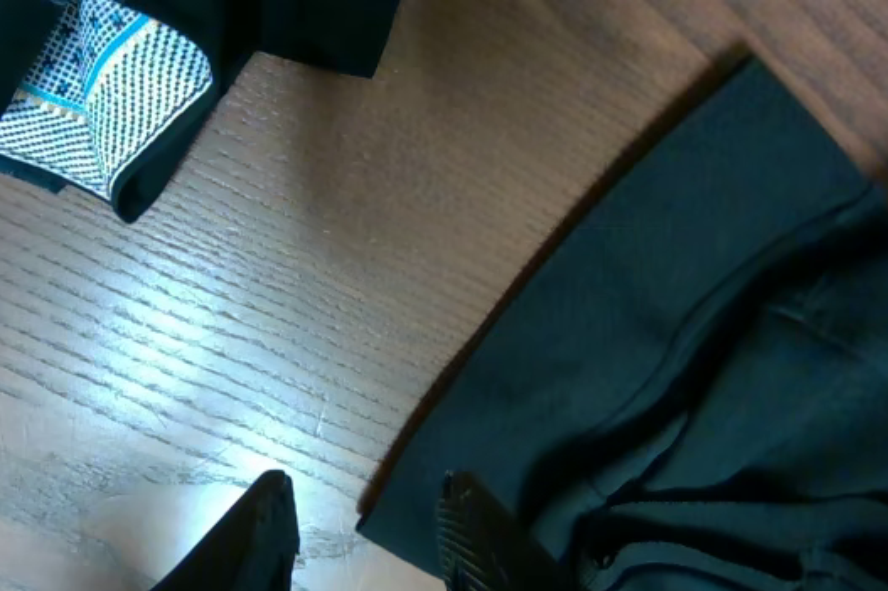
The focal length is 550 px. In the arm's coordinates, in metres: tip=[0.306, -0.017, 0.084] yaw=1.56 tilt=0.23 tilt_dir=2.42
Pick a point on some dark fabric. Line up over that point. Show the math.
Dark fabric: pixel (657, 396)
Where the gripper would land: (324, 324)
Gap right in the image ≈ 0.121 m
Gap up in the image ≈ -0.028 m
Image right, in the arm's axes = (cos(yaw), sin(yaw)) = (cos(1.56), sin(1.56)) = (0.011, 1.000)
Image up, in the arm's axes = (-sin(yaw), cos(yaw)) = (-1.000, 0.011)
Move = gap right × image right + gap up × image up = 0.121 × (0.011, 1.000) + (-0.028) × (-1.000, 0.011) = (0.029, 0.121) m
Goal = tip + move = (0.306, -0.017) + (0.029, 0.121) = (0.335, 0.104) m
Length of the move = √(0.029² + 0.121²) = 0.124 m
Lined up already (within 0.02 m)? 0.124 ≥ 0.02, so no
